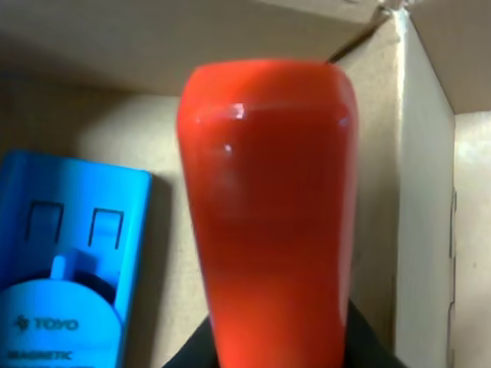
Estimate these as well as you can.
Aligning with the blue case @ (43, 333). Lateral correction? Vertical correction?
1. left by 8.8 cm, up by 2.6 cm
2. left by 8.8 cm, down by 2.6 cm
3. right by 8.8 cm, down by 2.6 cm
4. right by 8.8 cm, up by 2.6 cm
2. left by 8.8 cm, down by 2.6 cm

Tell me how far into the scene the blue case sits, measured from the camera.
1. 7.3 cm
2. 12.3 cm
2. 12.3 cm

